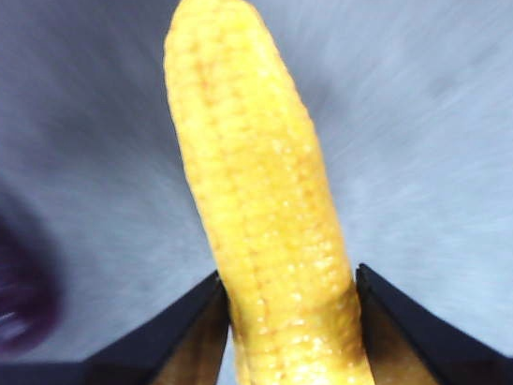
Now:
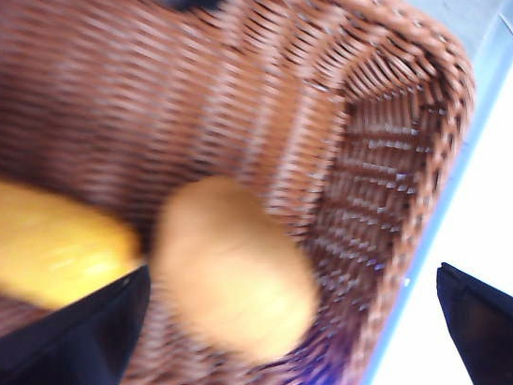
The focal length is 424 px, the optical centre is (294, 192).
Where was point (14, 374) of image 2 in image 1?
on the gripper
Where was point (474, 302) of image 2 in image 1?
on the gripper
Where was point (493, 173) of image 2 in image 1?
out of view
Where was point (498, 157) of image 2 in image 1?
out of view
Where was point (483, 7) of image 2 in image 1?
out of view
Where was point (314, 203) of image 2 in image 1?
out of view
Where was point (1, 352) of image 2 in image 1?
on the gripper
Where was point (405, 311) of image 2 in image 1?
out of view
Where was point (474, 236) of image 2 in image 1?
out of view
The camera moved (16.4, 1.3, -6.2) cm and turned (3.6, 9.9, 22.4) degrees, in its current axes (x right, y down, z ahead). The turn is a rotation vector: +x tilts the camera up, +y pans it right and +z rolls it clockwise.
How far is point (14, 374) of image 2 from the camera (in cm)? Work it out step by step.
Match in image 1: it moves with the camera, so can't triangulate
Depth ≈ 6.6 cm
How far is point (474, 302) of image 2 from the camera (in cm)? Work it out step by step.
Match in image 1: it moves with the camera, so can't triangulate
Depth ≈ 10.4 cm
